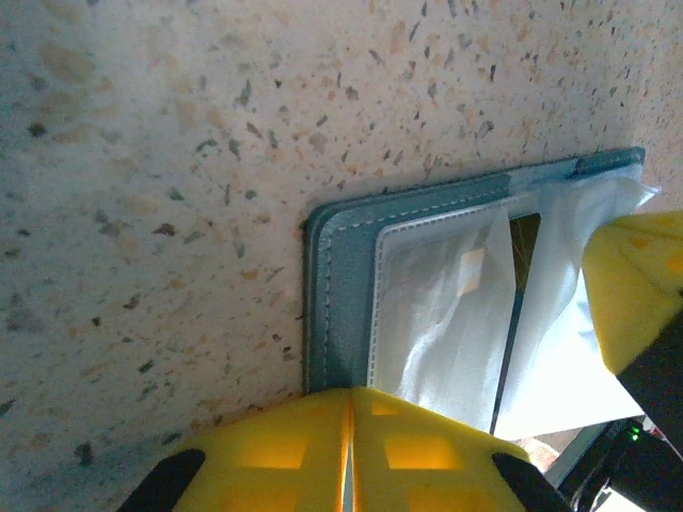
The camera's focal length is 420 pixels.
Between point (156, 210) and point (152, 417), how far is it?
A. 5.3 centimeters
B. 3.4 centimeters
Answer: B.
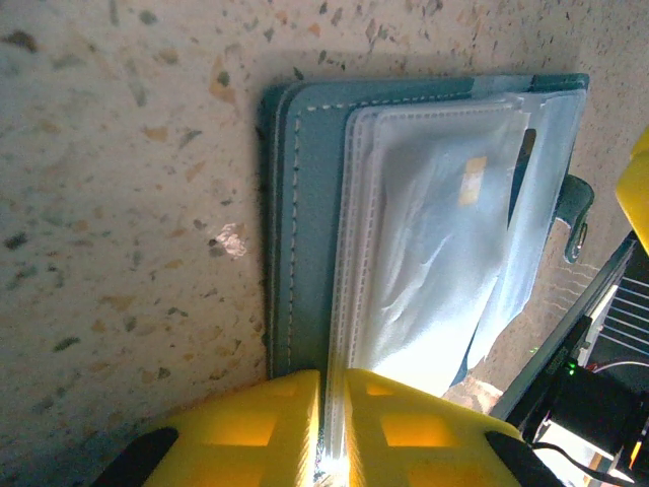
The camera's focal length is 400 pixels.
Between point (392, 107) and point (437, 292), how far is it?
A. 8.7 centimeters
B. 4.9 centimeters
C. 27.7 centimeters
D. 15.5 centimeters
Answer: B.
